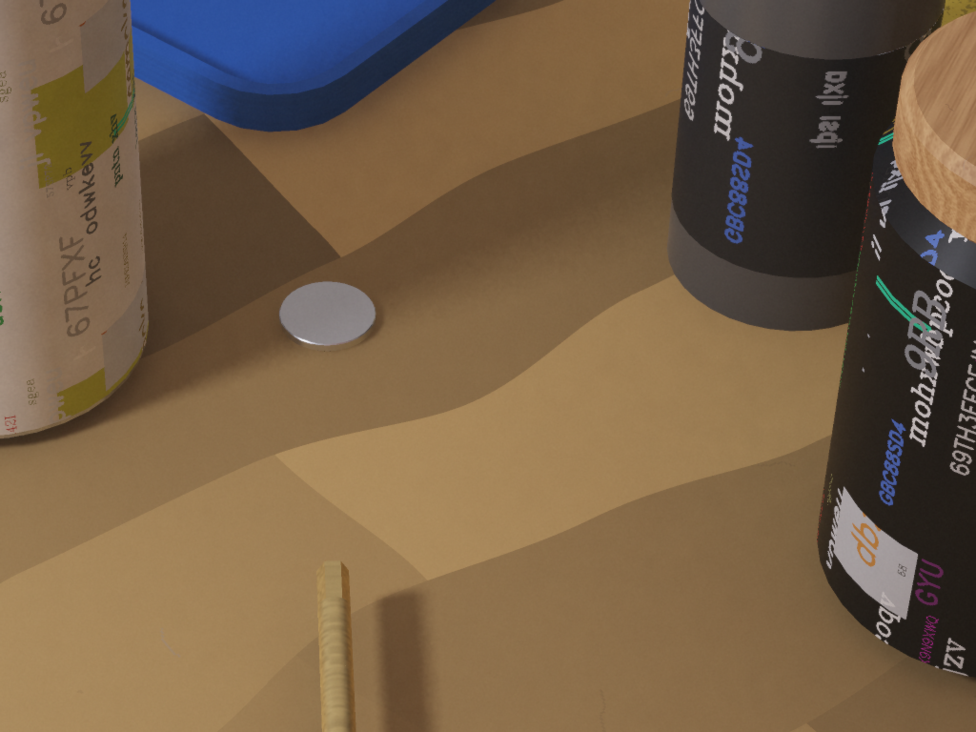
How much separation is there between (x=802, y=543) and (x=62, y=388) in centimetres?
15.1

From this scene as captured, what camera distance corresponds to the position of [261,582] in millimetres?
582

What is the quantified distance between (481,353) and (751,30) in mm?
92

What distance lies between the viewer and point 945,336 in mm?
515

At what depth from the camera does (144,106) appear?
2.272 feet

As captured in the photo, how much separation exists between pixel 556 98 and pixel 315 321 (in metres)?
0.098

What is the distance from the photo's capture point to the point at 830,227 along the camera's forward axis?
62.3cm

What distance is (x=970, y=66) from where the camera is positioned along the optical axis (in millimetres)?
517

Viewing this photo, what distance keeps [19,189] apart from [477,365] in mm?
114

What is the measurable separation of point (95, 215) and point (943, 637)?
7.11 inches

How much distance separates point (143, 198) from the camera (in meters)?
0.668

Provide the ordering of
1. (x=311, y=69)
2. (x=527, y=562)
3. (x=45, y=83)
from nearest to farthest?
(x=45, y=83)
(x=527, y=562)
(x=311, y=69)

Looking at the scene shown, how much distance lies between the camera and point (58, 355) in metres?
0.595

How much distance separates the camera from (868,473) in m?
0.549

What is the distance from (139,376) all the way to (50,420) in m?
0.027

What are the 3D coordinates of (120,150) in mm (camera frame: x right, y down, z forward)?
(-71, -42, 581)

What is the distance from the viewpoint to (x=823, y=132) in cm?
60.6

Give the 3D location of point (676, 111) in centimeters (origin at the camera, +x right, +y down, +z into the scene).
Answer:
(4.4, -5.9, 69.8)

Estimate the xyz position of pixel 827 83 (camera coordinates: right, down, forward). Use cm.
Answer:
(6.8, -5.6, 59.8)

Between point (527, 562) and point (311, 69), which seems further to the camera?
point (311, 69)

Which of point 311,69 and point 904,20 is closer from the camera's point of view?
point 904,20

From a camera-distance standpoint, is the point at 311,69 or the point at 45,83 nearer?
the point at 45,83

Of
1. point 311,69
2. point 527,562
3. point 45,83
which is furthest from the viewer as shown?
point 311,69
